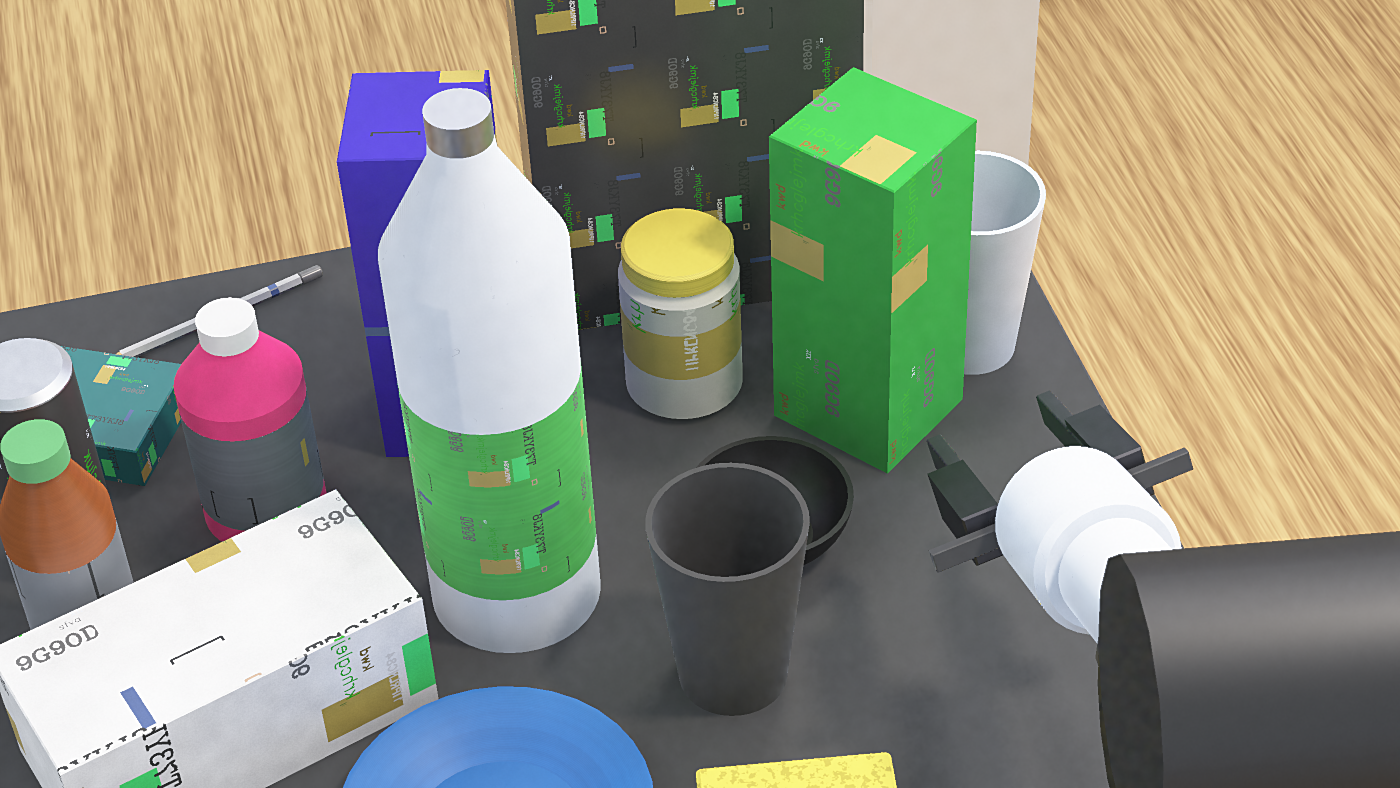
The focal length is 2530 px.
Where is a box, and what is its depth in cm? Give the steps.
Position in the image: (225, 662)
Opposite edges: (29, 763), (411, 587)
Apparent size = sqrt((411 - 29)^2 + (763 - 587)^2) = 421 px
Physical size: about 19.7 cm
Depth = focal length * physical size / apparent size = 2530 * 19.7 / 421 = 118.4 cm
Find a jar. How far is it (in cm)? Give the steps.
Position in the image: (680, 314)
Opposite edges: (676, 209), (683, 418)
Apparent size = sqrt((683 - 676)^2 + (418 - 209)^2) = 209 px
Physical size: about 11.6 cm
Depth = focal length * physical size / apparent size = 2530 * 11.6 / 209 = 140.4 cm
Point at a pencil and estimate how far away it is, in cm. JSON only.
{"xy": [252, 298], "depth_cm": 148.2}
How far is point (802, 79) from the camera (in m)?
1.369
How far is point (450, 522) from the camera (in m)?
1.227
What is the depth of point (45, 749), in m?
1.151
